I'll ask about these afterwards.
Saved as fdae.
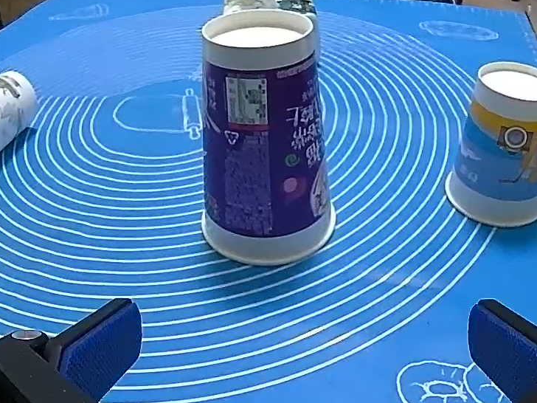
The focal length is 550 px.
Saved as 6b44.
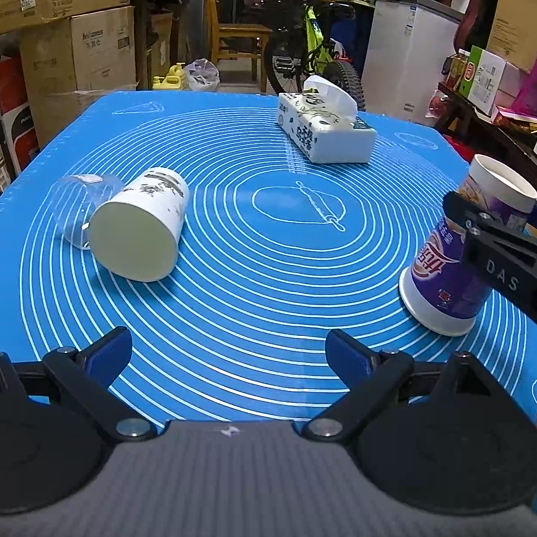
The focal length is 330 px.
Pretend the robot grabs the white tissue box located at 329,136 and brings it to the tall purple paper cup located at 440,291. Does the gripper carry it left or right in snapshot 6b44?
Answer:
right
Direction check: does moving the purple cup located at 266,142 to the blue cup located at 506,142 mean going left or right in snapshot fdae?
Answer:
right
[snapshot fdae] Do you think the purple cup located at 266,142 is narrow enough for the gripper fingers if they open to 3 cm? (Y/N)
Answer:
N
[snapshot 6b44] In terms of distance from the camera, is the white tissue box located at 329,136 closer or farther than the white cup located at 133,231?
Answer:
farther
